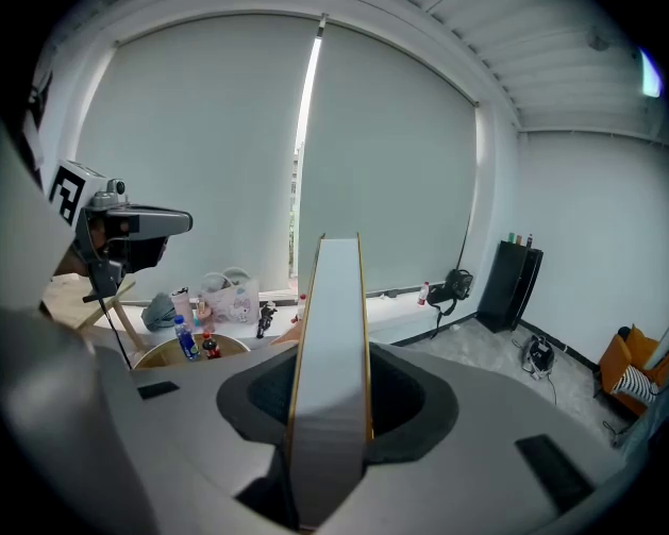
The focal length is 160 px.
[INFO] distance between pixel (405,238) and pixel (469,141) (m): 1.313
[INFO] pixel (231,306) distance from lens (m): 0.819
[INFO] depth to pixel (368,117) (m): 0.770
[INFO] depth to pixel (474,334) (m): 1.378
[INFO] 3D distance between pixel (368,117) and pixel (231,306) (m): 1.403
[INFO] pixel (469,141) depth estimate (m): 1.051
